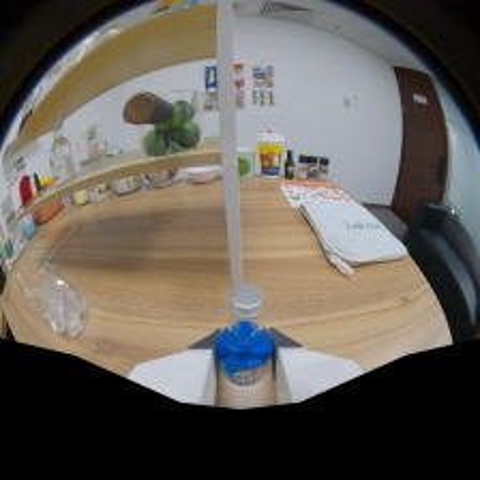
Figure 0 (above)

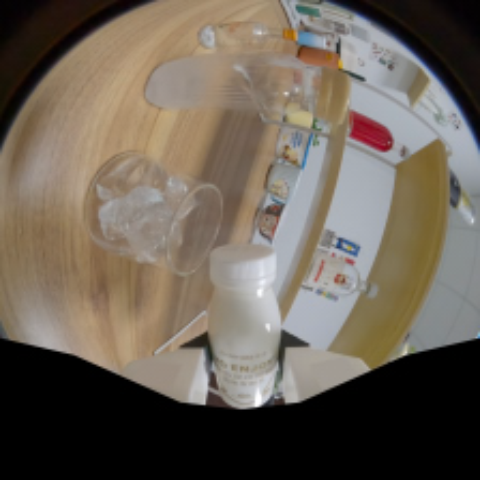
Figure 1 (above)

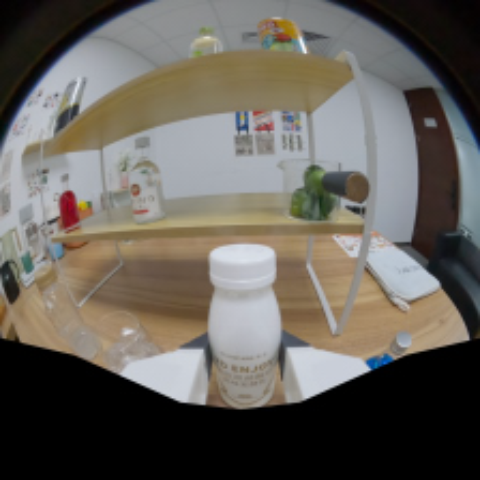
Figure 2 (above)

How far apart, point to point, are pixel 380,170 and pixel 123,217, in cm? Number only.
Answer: 251.0
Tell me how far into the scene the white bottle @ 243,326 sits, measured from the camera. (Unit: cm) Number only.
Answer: 8.7
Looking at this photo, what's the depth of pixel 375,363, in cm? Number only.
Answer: 10.0
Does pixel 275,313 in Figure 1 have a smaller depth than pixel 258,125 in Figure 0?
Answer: yes
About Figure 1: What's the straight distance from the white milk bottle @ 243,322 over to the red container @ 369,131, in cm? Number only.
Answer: 23.1
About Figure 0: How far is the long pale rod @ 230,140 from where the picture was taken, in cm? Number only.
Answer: 11.9
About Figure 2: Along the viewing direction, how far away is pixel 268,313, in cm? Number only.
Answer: 9.2
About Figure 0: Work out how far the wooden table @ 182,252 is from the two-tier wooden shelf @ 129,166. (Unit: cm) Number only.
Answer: 17.9
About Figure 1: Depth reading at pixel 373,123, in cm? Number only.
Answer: 14.0
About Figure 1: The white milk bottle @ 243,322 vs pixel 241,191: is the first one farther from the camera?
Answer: no
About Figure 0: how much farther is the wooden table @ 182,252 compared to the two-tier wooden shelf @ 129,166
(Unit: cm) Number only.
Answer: 16.0
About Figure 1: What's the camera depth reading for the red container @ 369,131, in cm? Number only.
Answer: 14.6
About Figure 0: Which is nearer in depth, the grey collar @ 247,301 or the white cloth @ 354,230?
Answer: grey collar
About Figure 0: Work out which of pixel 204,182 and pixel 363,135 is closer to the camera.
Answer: pixel 204,182
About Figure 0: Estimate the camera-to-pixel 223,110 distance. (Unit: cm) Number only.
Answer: 10.6
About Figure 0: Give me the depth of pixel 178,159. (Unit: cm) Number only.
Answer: 13.0
